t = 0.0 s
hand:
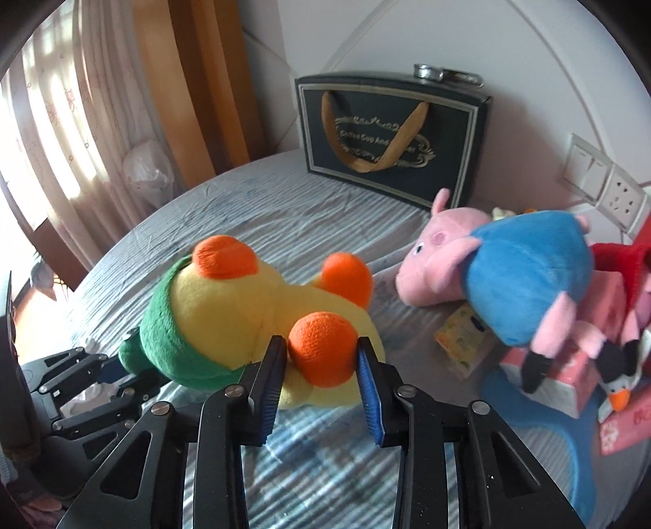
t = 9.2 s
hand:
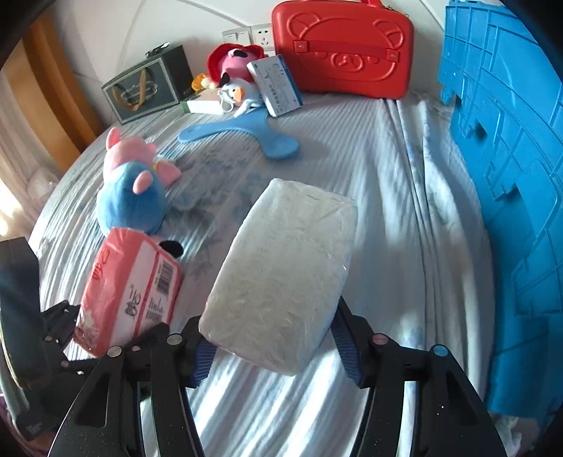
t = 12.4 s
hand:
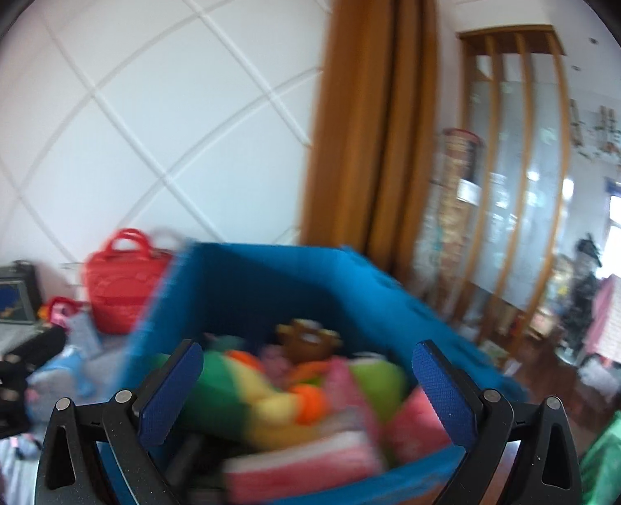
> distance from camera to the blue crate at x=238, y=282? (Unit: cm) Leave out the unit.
56.1
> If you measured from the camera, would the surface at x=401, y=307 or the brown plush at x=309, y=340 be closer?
surface at x=401, y=307
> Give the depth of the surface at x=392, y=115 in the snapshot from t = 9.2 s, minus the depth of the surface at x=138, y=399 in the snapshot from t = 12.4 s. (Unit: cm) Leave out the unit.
25.7
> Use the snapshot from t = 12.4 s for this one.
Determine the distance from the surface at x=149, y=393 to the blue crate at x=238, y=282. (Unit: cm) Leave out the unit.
51.2
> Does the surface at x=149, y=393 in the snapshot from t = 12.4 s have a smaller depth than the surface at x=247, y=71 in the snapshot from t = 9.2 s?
yes
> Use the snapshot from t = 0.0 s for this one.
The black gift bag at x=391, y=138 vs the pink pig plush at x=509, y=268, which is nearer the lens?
pink pig plush
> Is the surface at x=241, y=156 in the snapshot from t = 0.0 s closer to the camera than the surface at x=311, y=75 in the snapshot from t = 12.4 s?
yes
